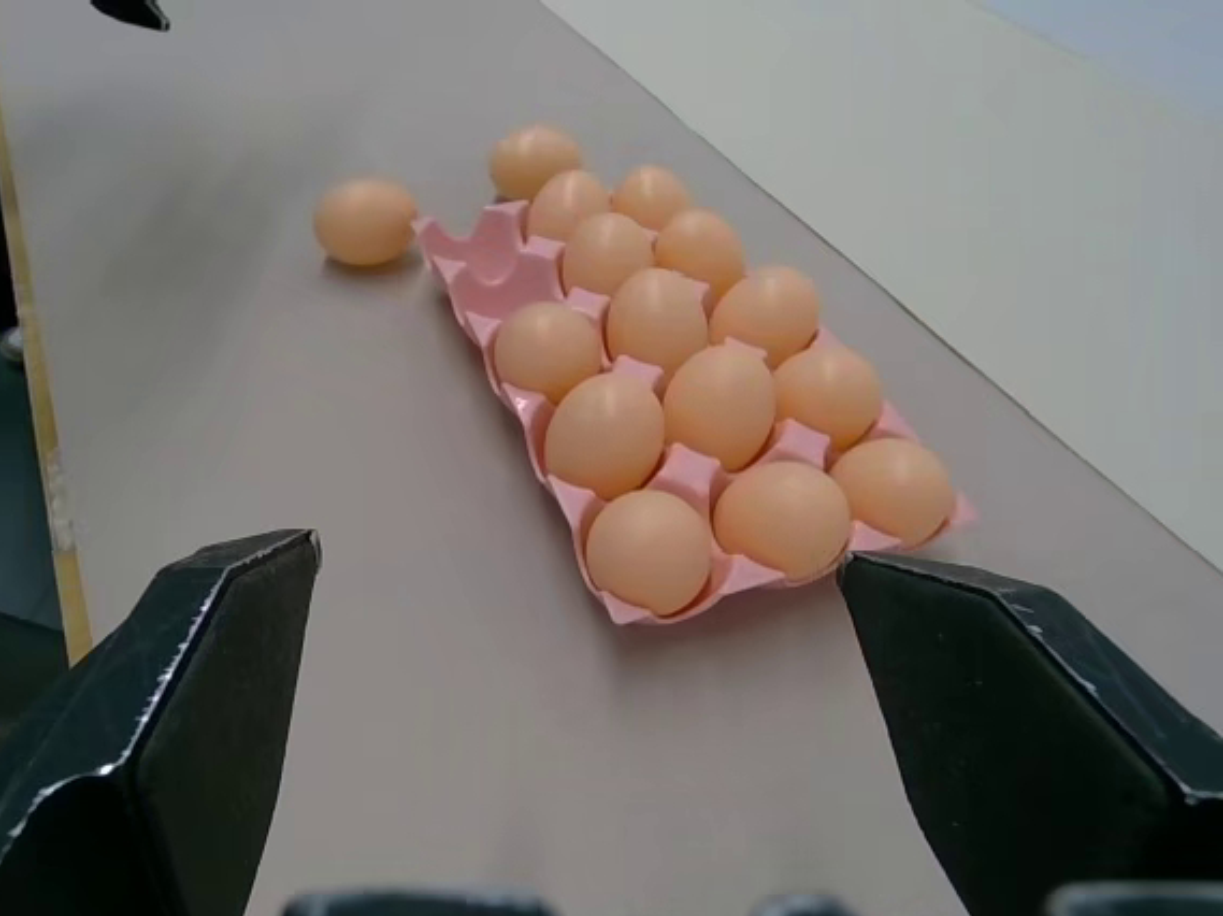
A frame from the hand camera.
Pushing the pink carton located at (x=488, y=269) to the egg moves it, in depth from the camera, closer
Looking at the image, the pink carton located at (x=488, y=269) is positioned relative to the egg in this vertical direction: up.
